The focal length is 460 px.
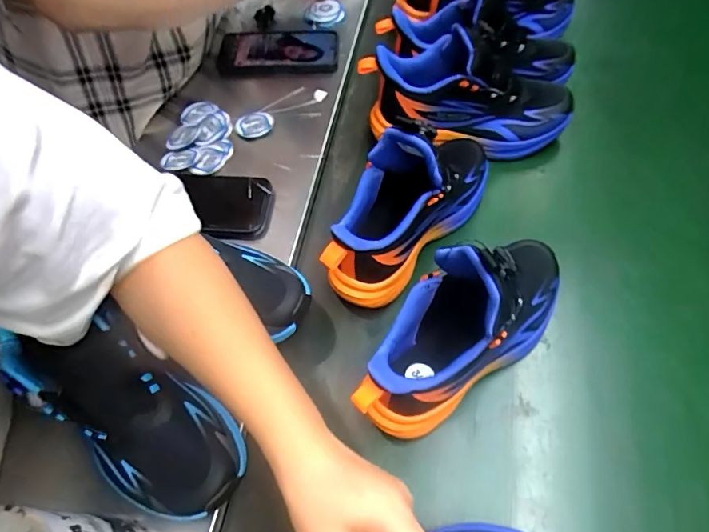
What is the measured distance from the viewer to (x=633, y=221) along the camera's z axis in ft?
1.761

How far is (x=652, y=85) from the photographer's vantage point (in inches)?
25.92

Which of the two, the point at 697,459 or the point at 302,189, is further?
the point at 302,189

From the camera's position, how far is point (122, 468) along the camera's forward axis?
0.353 metres

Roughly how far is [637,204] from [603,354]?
23.3cm

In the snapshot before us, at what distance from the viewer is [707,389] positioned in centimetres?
40.2

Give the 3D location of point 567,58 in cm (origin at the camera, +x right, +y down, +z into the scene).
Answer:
(28.5, -27.5, 60.5)

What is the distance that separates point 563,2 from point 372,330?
591mm

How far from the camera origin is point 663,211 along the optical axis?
539 mm

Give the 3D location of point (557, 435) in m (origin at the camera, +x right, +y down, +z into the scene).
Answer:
(0.187, 0.155, 0.391)

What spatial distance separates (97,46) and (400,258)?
44.4cm

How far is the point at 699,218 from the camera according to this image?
1.769ft

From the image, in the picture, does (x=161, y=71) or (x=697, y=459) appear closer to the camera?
(x=697, y=459)

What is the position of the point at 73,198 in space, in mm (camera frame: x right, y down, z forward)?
(-146, -34, 259)

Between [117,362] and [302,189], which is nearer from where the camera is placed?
[117,362]

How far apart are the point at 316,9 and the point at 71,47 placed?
0.350m

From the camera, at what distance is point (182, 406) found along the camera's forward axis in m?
0.363

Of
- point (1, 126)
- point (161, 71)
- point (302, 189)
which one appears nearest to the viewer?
point (1, 126)

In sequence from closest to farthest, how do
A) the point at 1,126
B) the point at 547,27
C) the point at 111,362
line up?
1. the point at 1,126
2. the point at 111,362
3. the point at 547,27

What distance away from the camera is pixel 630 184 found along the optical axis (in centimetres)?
56.6

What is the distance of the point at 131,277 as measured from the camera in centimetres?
29.9

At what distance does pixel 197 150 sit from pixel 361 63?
0.228 meters

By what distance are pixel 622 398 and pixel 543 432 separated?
3.37 inches
